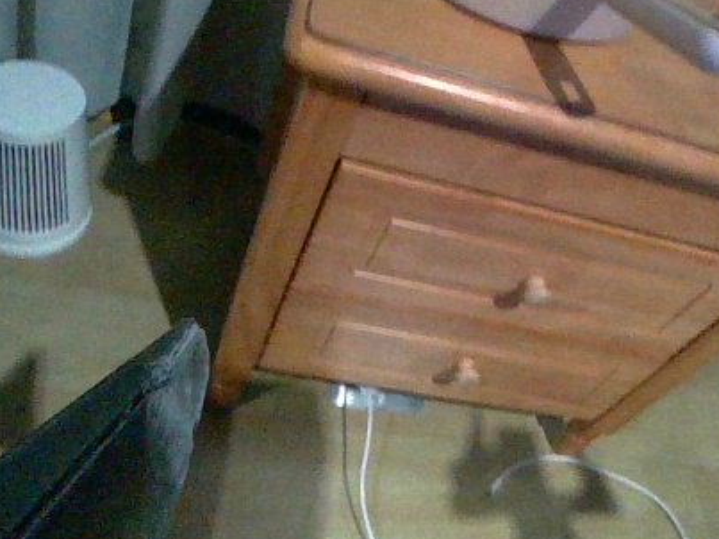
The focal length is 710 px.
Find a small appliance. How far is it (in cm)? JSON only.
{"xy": [24, 159], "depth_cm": 70.3}
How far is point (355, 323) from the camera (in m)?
0.622
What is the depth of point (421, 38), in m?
0.437
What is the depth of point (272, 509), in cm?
70.7
